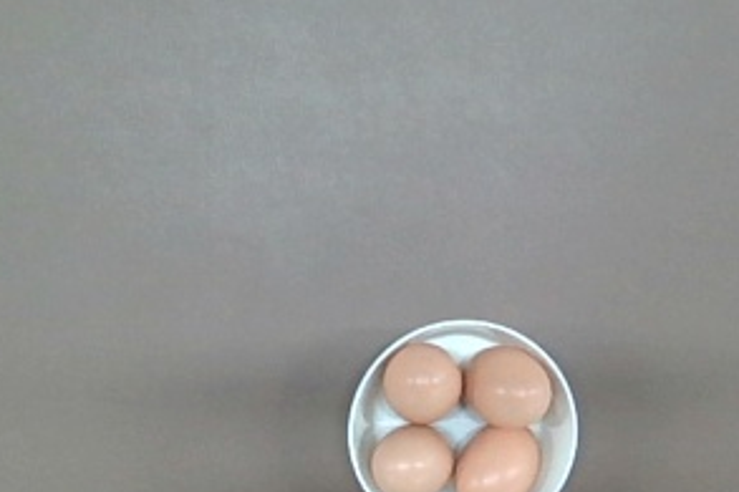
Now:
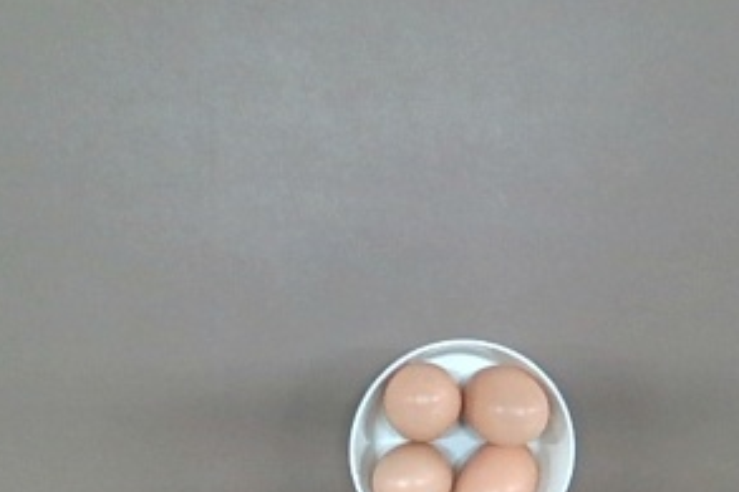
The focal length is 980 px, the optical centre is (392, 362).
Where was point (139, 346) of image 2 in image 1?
[134, 327]
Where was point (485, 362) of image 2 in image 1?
[486, 342]
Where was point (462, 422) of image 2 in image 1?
[463, 404]
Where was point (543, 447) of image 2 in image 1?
[545, 430]
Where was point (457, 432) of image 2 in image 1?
[458, 414]
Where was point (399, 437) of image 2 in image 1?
[399, 419]
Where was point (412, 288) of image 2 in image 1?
[412, 268]
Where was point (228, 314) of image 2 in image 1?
[224, 294]
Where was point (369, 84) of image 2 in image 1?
[368, 58]
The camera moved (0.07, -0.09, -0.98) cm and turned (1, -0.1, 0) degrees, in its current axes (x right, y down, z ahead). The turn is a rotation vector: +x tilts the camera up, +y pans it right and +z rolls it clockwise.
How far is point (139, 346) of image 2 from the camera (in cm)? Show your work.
In image 1: (134, 327)
Lens distortion: small
With the camera's turn undone = (134, 327) rotated by (-1, 0.1, 0) degrees = (136, 344)
Parallax in x = 136 - 139 = -3 px, too small to triangulate
Estimated depth ≈ 55.7 cm
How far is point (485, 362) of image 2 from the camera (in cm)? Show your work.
In image 1: (486, 342)
Lens distortion: small
With the camera's turn undone = (486, 342) rotated by (-1, 0.1, 0) degrees = (488, 359)
Parallax in x = 488 - 485 = 3 px, too small to triangulate
Estimated depth ≈ 54.7 cm
